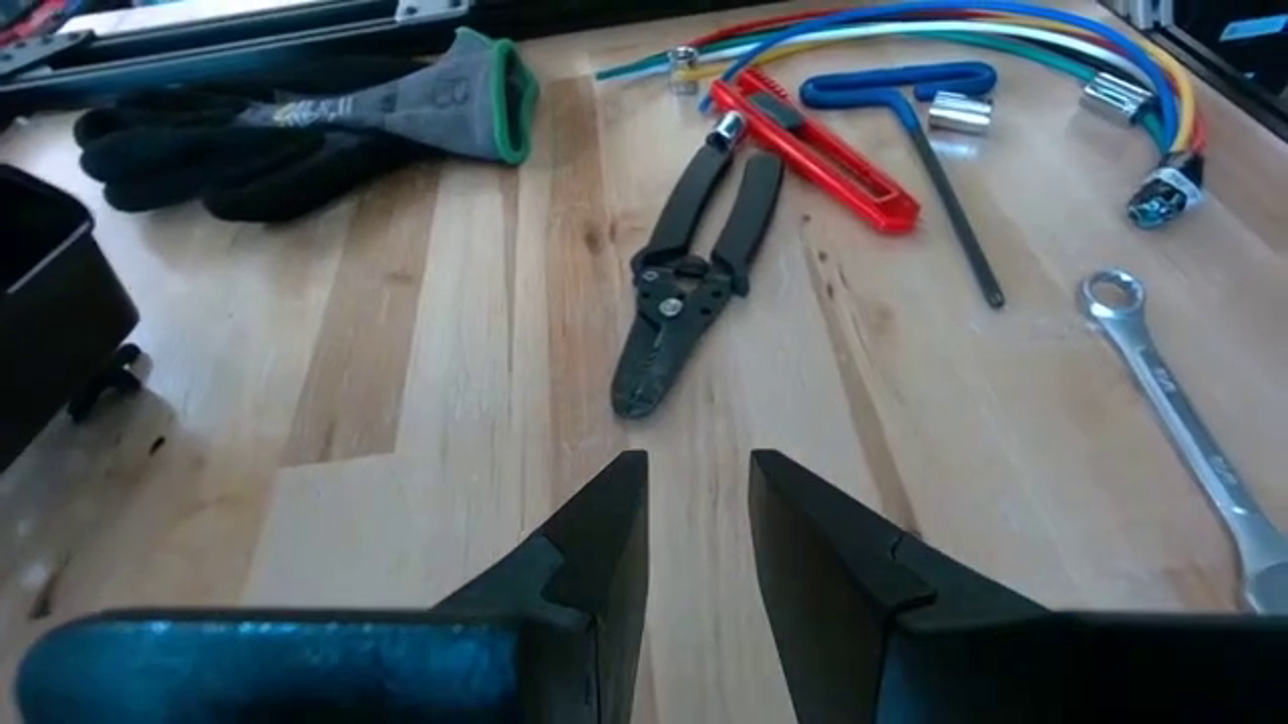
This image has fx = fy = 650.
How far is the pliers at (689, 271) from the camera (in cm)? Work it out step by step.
Real size ≈ 4.3 cm
Endpoints: (646, 246), (730, 295)
Size in the image = √((730 - 646)² + (295 - 246)²) = 97 px
Distance = focal length × real size / size in the image = 650 × 4.3 / 97 = 28.8 cm
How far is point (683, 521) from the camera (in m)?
0.21
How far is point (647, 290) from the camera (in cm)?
26.7
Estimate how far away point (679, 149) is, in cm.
34.4
